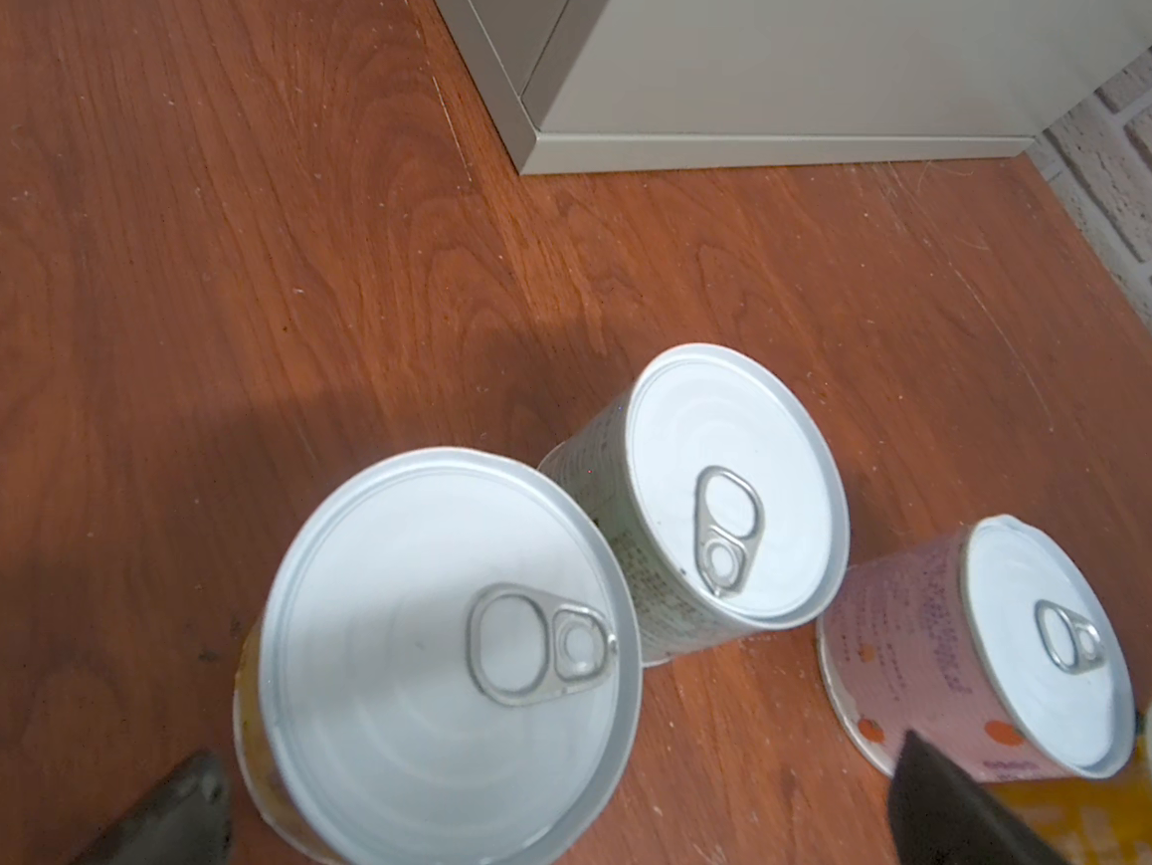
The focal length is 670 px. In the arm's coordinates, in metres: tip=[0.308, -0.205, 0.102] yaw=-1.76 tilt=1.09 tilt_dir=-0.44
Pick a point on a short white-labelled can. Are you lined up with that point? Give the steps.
Short white-labelled can: at (702, 475)
Spot straight below the gripper: (478, 799)
Gap right in the picture: about 0.058 m
Gap up in the picture: about 0.070 m
Picture right, in the arm's axes = (cos(yaw), sin(yaw)) = (cos(-1.76), sin(-1.76)) = (-0.188, -0.982)
Picture up, in the arm's axes = (-sin(yaw), cos(yaw)) = (0.982, -0.188)
Move = gap right * picture right + gap up * picture up = 0.058 * (-0.188, -0.982) + 0.070 * (0.982, -0.188) = (0.058, -0.070) m
Goal = tip + move = (0.308, -0.205) + (0.058, -0.070) = (0.366, -0.275) m
Length of the move = sqrt(0.058^2 + (-0.070)^2) = 0.091 m
Lined up (within 0.02 m)? 0.091 >= 0.02, so no
